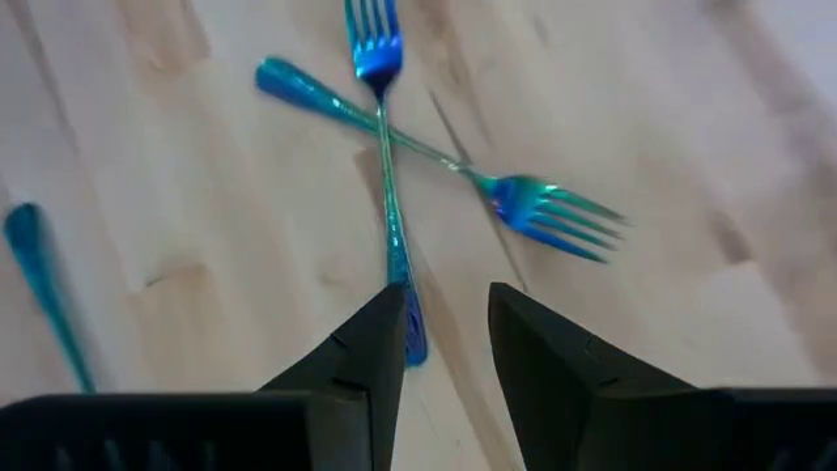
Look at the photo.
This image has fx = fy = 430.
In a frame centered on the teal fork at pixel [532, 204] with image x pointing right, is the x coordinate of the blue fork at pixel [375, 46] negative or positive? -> negative
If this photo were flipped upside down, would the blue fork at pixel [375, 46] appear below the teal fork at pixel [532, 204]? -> yes
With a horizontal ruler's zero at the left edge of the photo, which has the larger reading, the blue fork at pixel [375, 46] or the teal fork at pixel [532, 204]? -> the teal fork
